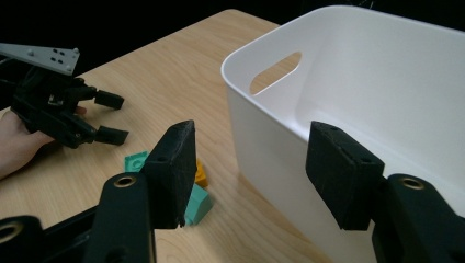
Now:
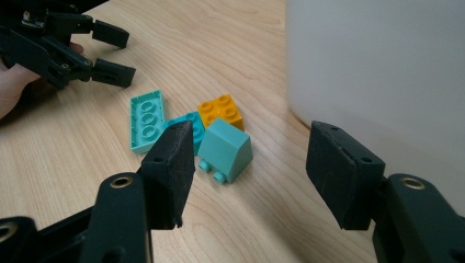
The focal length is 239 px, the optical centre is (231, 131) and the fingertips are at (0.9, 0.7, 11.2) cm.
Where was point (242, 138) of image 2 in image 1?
[203, 195]
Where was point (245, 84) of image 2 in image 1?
[211, 147]
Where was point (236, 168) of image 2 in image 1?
[200, 214]
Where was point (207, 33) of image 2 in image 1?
[186, 101]
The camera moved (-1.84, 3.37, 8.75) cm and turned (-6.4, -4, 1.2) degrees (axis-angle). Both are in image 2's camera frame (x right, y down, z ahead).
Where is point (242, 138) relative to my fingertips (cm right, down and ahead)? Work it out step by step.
Match in image 1: (203, 195)
Lens distortion: small
Without the rotation = (203, 195) rotated by (6.4, 4, -1.2) degrees = (221, 167)
Disparity in y = 167 − 138 = 29 px
Pixels from centre = 167 − 131 = 36 px
Depth = (focal length × move down − pixels from centre × move ahead) ÷ disparity = (239 × 3.37 − 36 × 8.75) ÷ 29 = (805.43 − 315) ÷ 29 = 490.43 ÷ 29 = 16.9 cm
Right of the camera = (x − centre x) × depth ÷ focal length = (242 − 231) × 16.9 ÷ 239 = 0.8 cm
Down from the camera = (y − centre y) × depth ÷ focal length = (138 − 131) × 16.9 ÷ 239 = 0.5 cm
Offset = (right, down, depth) − fingertips = (0.8, 0.5, 16.9) − (0.9, 0.7, 11.2) = (-0.1, -0.2, 5.7) cm
Would closing now pinch that exact spot? no
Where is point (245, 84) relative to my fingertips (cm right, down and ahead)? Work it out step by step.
Match in image 1: (211, 147)
Lens distortion: small
Without the rotation = (211, 147) rotated by (6.4, 4, -1.2) degrees = (228, 120)
Disparity in y = 120 − 84 = 36 px
Pixels from centre = 120 − 131 = -11 px
Depth = (focal length × move down − pixels from centre × move ahead) ÷ disparity = (239 × 3.37 − (-11) × 8.75) ÷ 36 = (805.43 − (-96.25)) ÷ 36 = 901.68 ÷ 36 = 25.0 cm
Right of the camera = (x − centre x) × depth ÷ focal length = (245 − 231) × 25.0 ÷ 239 = 1.5 cm
Down from the camera = (y − centre y) × depth ÷ focal length = (84 − 131) × 25.0 ÷ 239 = -4.9 cm
Offset = (right, down, depth) − fingertips = (1.5, -4.9, 25.0) − (0.9, 0.7, 11.2) = (0.6, -5.6, 13.8) cm
Would closing now pinch that exact spot? no
